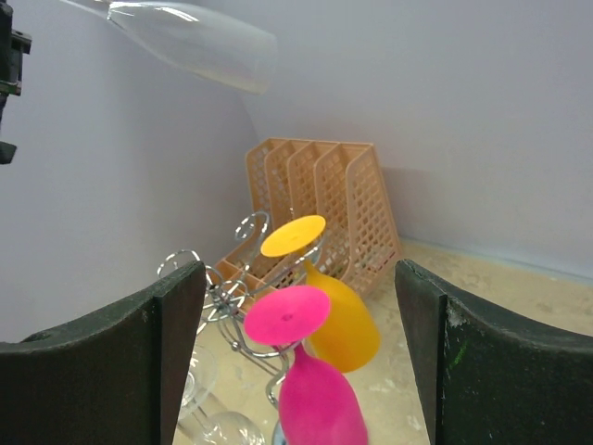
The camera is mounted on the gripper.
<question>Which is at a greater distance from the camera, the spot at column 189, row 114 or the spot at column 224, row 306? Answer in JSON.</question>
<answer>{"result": "spot at column 189, row 114"}</answer>
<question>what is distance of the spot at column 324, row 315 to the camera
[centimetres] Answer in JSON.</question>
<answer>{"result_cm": 29.0}</answer>
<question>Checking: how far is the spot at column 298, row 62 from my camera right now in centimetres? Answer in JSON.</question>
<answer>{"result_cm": 76.6}</answer>
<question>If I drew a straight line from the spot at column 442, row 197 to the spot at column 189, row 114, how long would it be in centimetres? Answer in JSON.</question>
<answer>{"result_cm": 61.8}</answer>
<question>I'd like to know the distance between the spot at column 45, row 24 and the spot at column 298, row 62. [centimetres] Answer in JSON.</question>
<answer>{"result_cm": 48.2}</answer>
